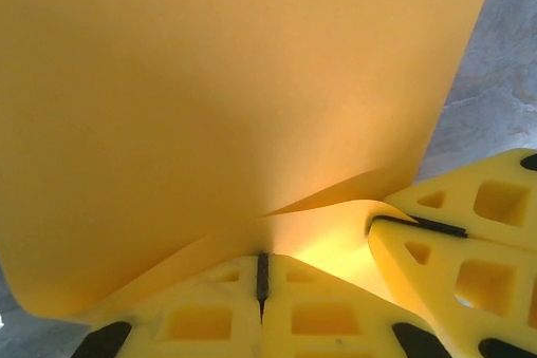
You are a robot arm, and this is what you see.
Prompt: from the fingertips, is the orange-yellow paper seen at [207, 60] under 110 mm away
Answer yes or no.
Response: yes

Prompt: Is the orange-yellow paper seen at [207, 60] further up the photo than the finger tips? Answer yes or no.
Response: yes

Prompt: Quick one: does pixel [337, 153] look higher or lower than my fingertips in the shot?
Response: higher

